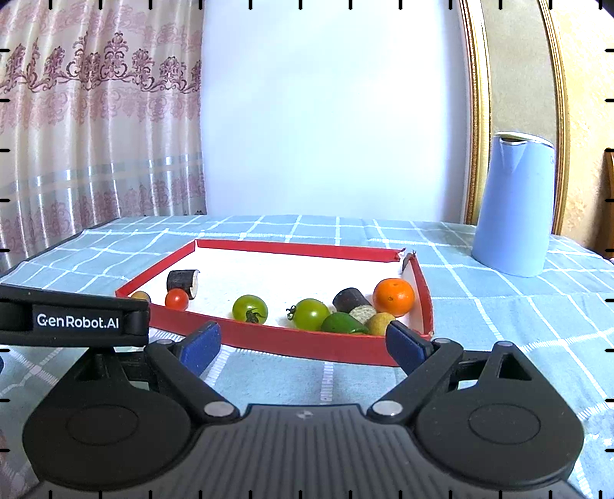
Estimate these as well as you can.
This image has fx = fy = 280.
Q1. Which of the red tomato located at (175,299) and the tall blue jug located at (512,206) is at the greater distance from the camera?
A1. the tall blue jug

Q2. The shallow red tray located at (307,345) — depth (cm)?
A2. 22.1 cm

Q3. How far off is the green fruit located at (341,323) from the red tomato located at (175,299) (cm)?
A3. 17.4 cm

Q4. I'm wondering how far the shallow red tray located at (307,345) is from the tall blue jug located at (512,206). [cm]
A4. 38.2 cm

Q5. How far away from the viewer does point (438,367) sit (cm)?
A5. 7.1 cm

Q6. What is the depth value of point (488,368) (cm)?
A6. 6.6 cm

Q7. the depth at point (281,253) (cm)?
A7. 40.6 cm

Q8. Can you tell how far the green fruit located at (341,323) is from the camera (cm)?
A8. 23.0 cm

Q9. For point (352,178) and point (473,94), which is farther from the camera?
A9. point (352,178)

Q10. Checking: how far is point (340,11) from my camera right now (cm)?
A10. 86.5 cm

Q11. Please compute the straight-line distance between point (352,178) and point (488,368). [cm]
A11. 109.9 cm

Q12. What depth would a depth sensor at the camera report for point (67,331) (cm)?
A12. 7.5 cm

